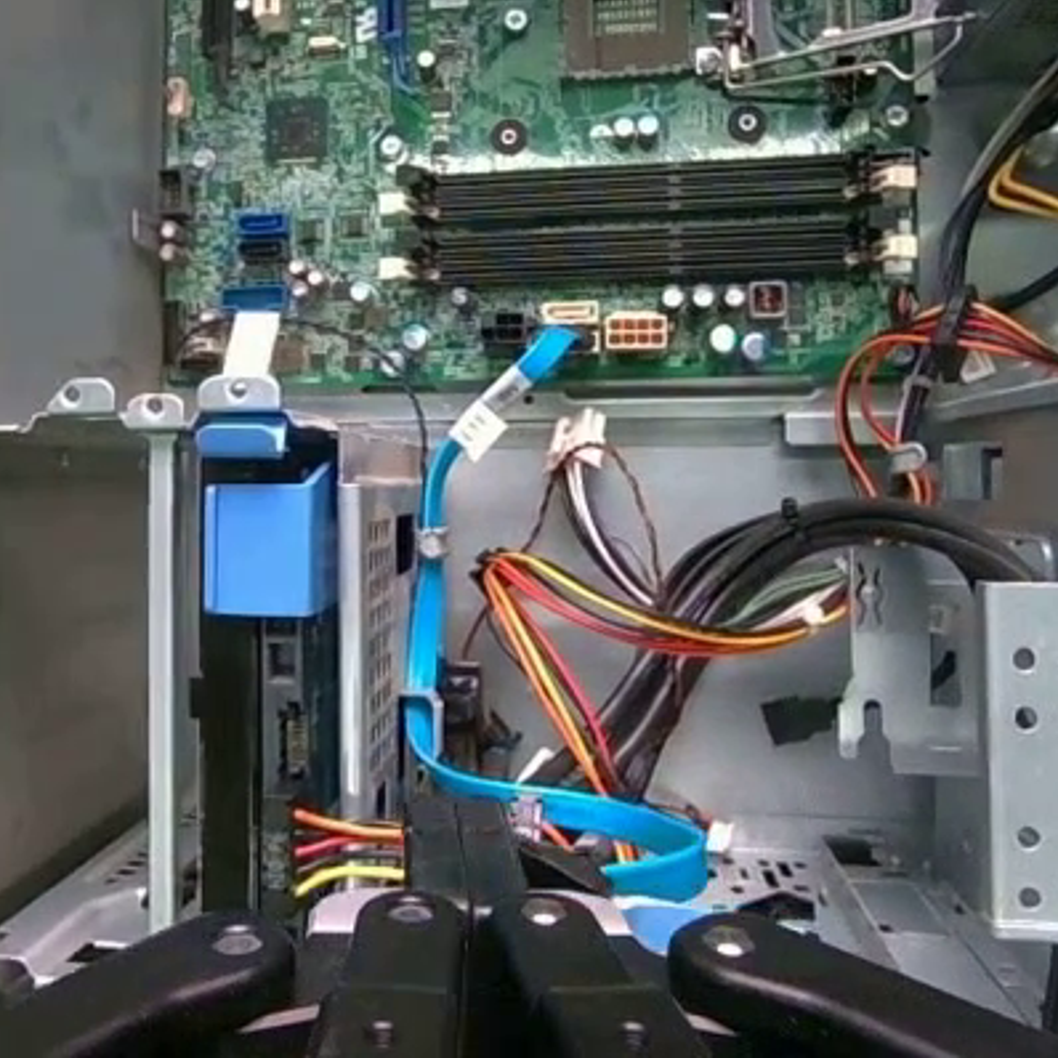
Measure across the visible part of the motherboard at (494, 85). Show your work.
Actual size ≈ 24.4 cm
Edges: (168, 85), (913, 85)
Size in pixels = 913 - 168 = 745 px
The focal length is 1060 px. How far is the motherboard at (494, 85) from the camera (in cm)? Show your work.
Distance from the camera = focal length · actual size / size in pixels = 1060 · 24.4 / 745 = 34.7 cm
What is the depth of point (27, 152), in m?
0.29
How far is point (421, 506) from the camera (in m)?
0.30
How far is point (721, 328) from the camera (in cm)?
32.5
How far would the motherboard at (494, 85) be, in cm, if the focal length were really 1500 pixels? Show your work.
Distance from the camera = focal length · actual size / size in pixels = 1500 · 24.4 / 745 = 49.1 cm
